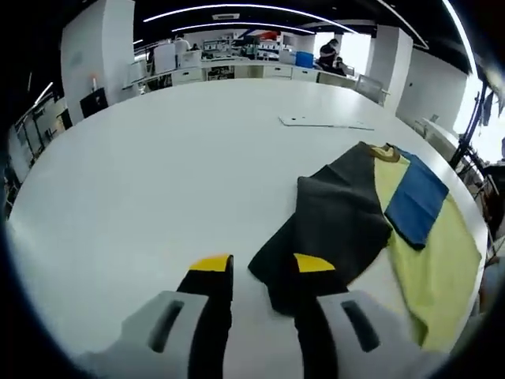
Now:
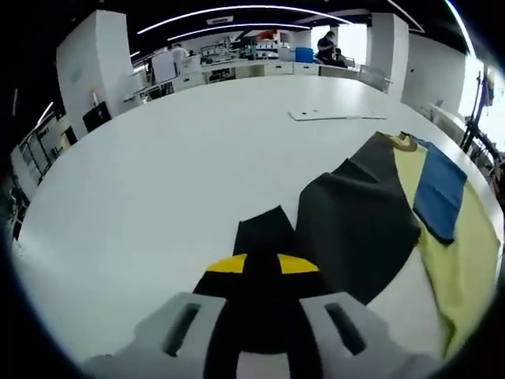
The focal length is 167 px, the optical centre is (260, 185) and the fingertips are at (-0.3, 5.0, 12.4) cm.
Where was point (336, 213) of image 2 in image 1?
[309, 213]
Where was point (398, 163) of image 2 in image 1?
[377, 172]
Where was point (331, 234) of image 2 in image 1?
[302, 230]
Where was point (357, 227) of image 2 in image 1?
[327, 226]
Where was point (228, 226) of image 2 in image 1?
[217, 223]
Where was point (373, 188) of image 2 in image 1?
[347, 193]
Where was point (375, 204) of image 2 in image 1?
[347, 206]
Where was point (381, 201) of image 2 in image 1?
[354, 205]
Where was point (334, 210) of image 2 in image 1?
[308, 211]
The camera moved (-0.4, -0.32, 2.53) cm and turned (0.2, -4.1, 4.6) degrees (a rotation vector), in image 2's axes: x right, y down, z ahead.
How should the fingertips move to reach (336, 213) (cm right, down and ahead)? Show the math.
In image 1: (309, 213)
Lens distortion: too large to triangulate
Depth ≈ 14.6 cm
Right of the camera ≈ 7.3 cm
Down from the camera ≈ 2.6 cm
From the fingertips = (right, down, depth) - fingertips = (7.3, 2.6, 14.6) - (-0.3, 5.0, 12.4) = (7.6, -2.4, 2.2) cm
Between the fingers? no
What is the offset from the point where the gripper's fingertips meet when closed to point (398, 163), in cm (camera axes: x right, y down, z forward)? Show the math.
In image 1: (377, 172)
Lens distortion: too large to triangulate
Depth ≈ 19.7 cm
Right of the camera ≈ 22.2 cm
Down from the camera ≈ -3.5 cm
From the fingertips = (right, down, depth) - fingertips = (22.2, -3.5, 19.7) - (-0.3, 5.0, 12.4) = (22.5, -8.5, 7.3) cm
Between the fingers? no
